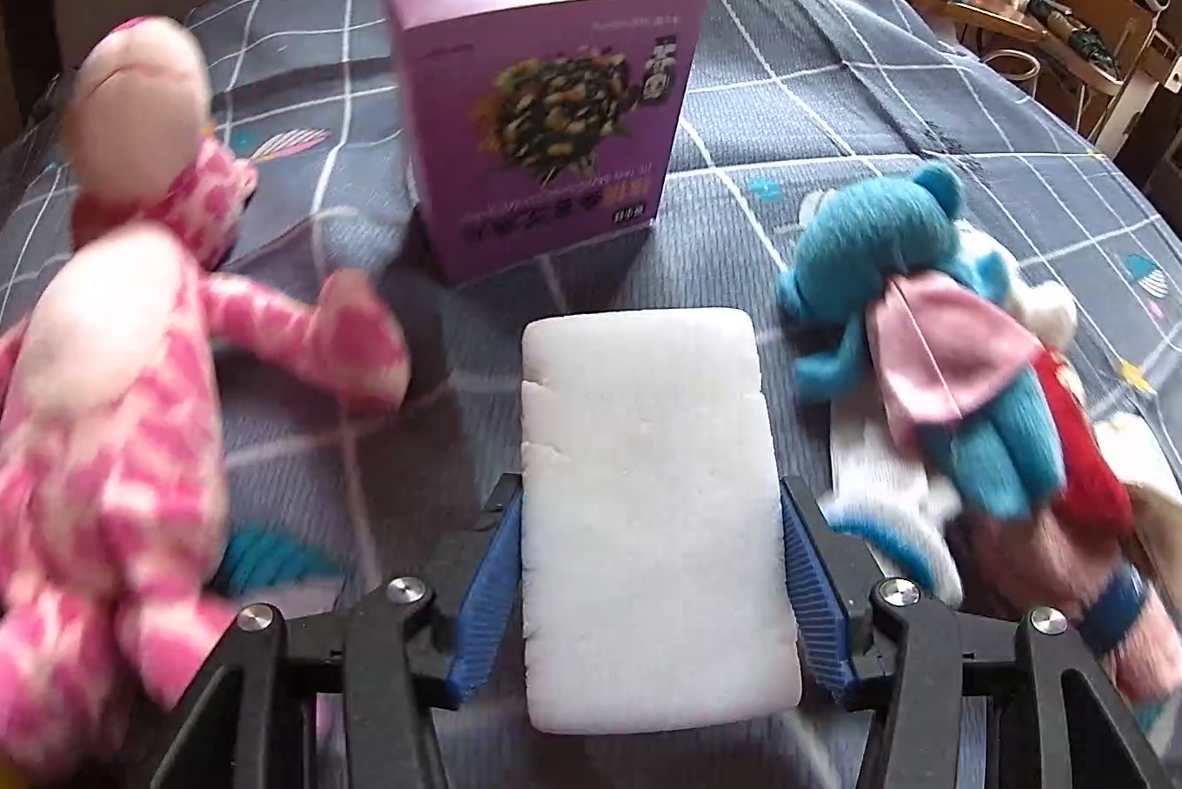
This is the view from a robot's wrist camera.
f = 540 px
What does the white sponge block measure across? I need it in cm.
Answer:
The white sponge block is approximately 5.5 centimeters in width.
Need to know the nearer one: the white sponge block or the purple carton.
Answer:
Comparing how far the white sponge block and the purple carton are from the camera, the nearer is the white sponge block.
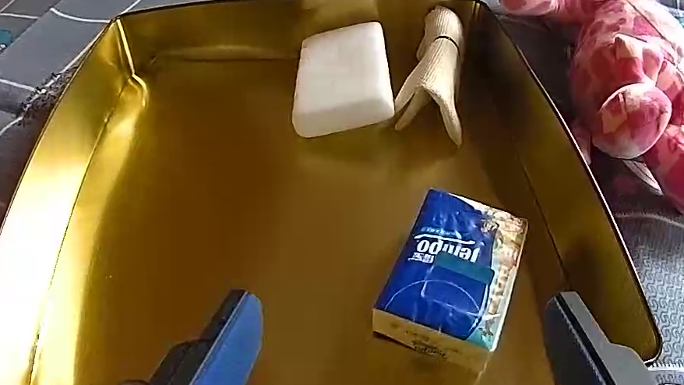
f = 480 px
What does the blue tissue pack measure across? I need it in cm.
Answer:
The blue tissue pack is approximately 5.3 centimeters in width.
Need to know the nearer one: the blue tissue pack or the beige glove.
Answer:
Comparing how far the blue tissue pack and the beige glove are from the camera, the nearer is the blue tissue pack.
